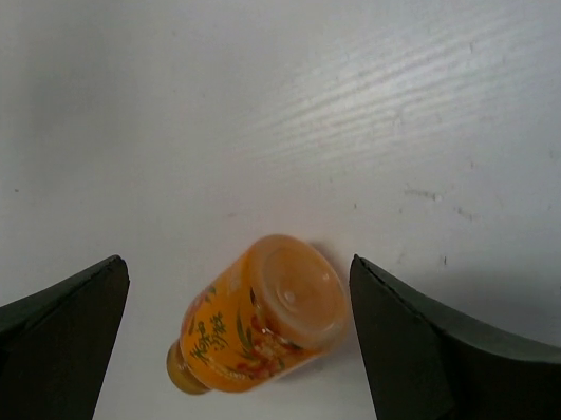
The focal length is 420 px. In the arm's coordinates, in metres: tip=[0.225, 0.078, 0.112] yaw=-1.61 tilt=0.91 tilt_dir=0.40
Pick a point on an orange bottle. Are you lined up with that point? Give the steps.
Orange bottle: pixel (273, 313)
Where the gripper would land if it went straight down: (329, 235)
Offset right in the picture ~ -0.002 m
Offset up in the picture ~ -0.027 m
Picture right, in the arm's axes = (cos(yaw), sin(yaw)) = (cos(-1.61), sin(-1.61)) = (-0.039, -0.999)
Picture up, in the arm's axes = (-sin(yaw), cos(yaw)) = (0.999, -0.039)
Move = offset right * picture right + offset up * picture up = -0.002 * (-0.039, -0.999) + (-0.027) * (0.999, -0.039) = (-0.027, 0.003) m
Goal = tip + move = (0.225, 0.078) + (-0.027, 0.003) = (0.198, 0.081) m
Length of the move = sqrt((-0.027)**2 + 0.003**2) = 0.027 m
Lined up (within 0.02 m)? 0.027 >= 0.02, so no
